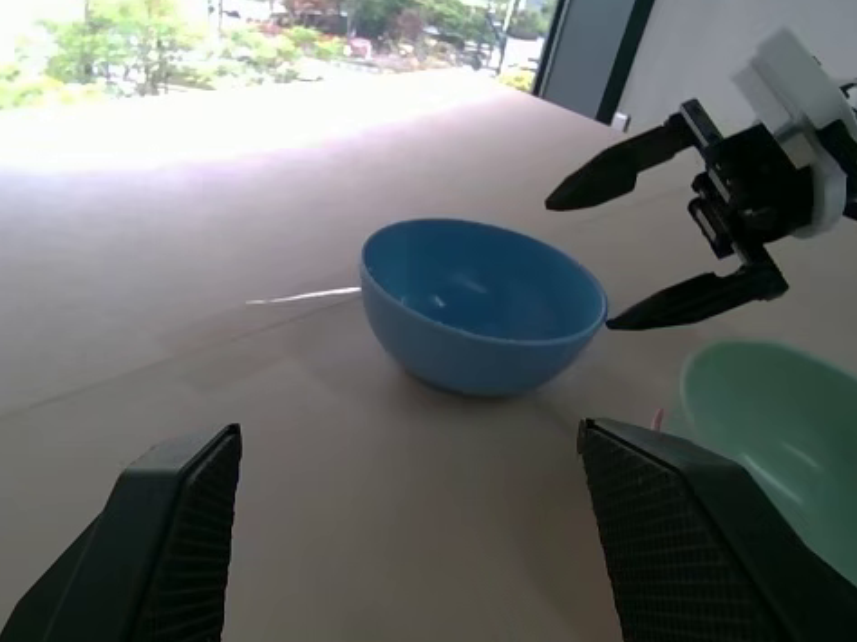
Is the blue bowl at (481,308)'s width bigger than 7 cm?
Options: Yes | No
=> Yes
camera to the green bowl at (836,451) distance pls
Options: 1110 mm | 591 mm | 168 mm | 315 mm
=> 315 mm
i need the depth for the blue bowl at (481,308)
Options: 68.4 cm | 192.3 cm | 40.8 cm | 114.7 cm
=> 40.8 cm
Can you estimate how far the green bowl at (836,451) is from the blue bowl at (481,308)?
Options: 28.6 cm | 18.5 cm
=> 18.5 cm
